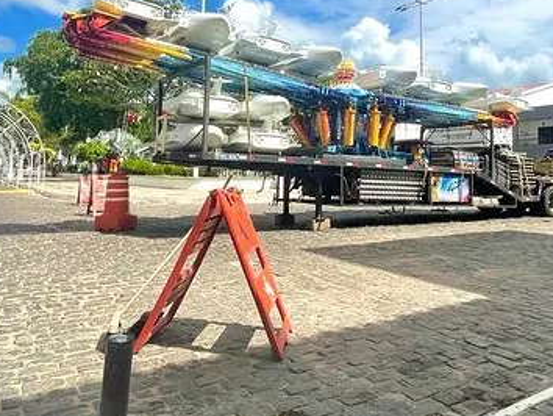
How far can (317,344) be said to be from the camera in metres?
4.79

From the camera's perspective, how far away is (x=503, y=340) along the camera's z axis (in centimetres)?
481

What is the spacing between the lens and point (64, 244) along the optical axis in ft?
34.6

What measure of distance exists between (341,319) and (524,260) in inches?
179

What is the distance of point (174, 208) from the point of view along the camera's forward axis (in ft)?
62.6

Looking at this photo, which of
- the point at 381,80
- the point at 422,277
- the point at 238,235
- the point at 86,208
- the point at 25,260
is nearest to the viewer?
the point at 238,235

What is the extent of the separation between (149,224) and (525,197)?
34.0 ft

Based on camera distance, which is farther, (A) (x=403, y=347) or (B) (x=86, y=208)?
(B) (x=86, y=208)

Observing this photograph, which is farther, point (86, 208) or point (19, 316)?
point (86, 208)

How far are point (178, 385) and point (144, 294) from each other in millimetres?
2688

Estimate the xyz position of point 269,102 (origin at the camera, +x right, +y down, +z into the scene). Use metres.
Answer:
(-0.12, -2.30, 11.92)

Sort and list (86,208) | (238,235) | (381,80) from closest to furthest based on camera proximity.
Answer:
(238,235), (381,80), (86,208)

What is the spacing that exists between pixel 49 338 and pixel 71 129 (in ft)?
137

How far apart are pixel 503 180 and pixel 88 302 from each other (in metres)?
12.6

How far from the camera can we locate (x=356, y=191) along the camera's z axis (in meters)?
12.5

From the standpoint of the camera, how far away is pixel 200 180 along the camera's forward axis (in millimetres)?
35107

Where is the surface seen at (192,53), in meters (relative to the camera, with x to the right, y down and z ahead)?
(-1.56, -2.95, 10.54)

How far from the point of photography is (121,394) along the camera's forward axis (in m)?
1.84

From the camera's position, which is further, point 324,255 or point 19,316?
point 324,255

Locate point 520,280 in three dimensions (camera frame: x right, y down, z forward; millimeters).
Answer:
(3177, 917, 7178)

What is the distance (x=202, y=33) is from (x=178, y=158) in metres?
2.53

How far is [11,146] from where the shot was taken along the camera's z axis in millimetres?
37985

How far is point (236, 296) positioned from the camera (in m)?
6.45
